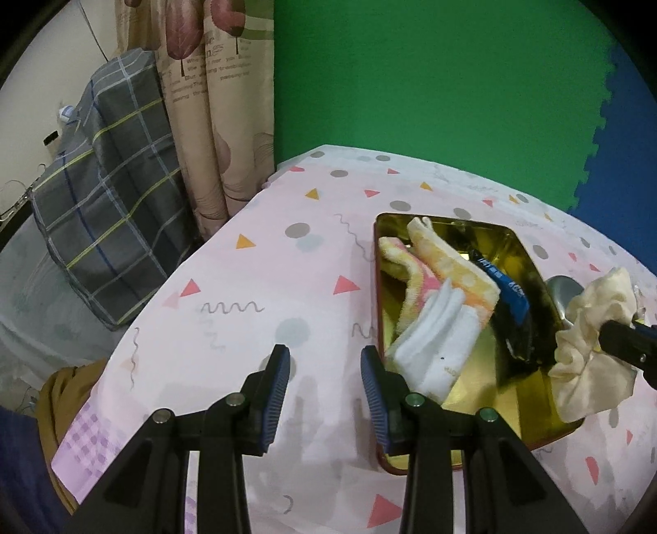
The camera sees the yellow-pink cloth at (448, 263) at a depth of 8.1 inches.
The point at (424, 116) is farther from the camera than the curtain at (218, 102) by 4.0 inches.
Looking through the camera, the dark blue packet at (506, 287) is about 7.9 inches away.
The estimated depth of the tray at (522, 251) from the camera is 8.5 inches.
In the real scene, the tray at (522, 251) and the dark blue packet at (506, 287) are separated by 2.3 inches, point to point.
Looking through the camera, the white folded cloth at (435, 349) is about 6.3 inches away.
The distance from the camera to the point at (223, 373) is 7.7 inches.
